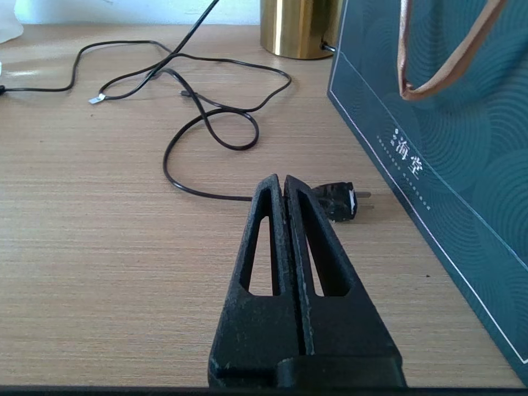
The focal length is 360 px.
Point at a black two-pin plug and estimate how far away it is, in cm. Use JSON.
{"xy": [339, 200], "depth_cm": 28.2}
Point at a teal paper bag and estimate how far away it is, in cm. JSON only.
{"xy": [482, 165], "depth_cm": 20.9}
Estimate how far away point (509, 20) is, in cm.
17.3
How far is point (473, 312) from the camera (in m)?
0.24
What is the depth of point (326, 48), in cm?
46.4
